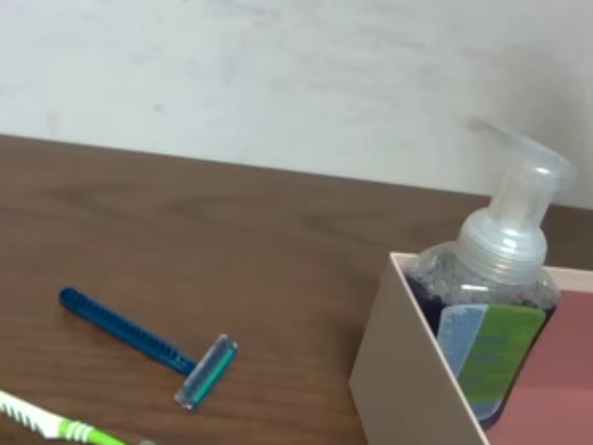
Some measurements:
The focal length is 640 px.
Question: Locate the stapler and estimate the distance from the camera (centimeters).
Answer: Stapler not visible.

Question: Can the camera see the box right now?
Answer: Yes.

